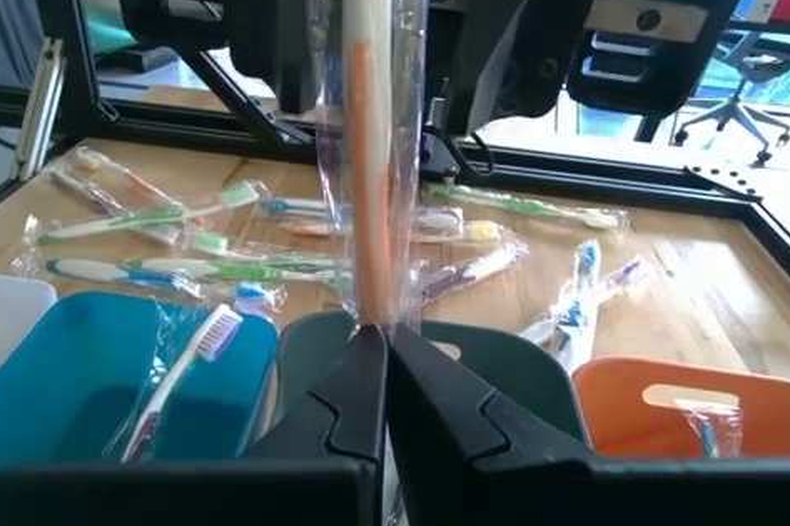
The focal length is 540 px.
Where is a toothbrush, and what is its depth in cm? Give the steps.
Position in the image: (216, 333)
Edge pixels: (123, 449), (233, 310)
Apparent size = √((233 - 123)² + (449 - 310)²) = 177 px
Actual size ≈ 8.4 cm
Distance = focal length × actual size / apparent size = 540 × 8.4 / 177 = 25.6 cm
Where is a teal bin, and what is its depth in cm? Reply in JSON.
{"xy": [45, 414], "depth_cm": 29.2}
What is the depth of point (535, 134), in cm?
69.1
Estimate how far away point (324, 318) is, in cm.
28.4
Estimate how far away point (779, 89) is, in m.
3.037
